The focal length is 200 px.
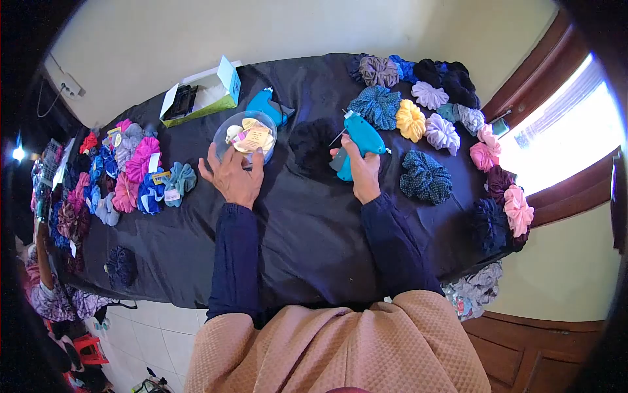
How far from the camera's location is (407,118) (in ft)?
1.453

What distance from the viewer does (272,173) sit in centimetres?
43.0

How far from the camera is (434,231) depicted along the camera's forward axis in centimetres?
40.7

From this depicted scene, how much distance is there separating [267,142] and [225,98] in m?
0.196

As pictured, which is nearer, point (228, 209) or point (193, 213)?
point (228, 209)

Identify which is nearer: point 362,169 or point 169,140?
point 362,169

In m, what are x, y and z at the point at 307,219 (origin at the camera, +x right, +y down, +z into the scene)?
(-0.024, 0.035, 0.408)

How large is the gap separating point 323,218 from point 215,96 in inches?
18.43

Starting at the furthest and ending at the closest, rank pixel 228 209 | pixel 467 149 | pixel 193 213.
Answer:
pixel 467 149 > pixel 193 213 > pixel 228 209

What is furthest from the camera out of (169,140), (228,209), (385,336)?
(169,140)

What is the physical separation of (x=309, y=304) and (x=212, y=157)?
35.2cm

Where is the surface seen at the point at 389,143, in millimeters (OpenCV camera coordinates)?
(172, -145, 458)

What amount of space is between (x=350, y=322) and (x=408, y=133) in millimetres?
446

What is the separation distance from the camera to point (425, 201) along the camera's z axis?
1.378 ft

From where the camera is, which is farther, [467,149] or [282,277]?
[467,149]

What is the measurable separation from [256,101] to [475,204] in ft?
2.022

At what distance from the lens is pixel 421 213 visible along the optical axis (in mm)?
419

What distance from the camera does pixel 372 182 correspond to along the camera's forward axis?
1.185 ft

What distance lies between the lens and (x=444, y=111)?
481 millimetres

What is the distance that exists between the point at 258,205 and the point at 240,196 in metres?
0.060

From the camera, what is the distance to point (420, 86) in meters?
0.498

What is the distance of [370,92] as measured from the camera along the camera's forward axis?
0.468m

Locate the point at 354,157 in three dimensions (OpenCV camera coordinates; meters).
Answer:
(0.066, -0.085, 0.365)
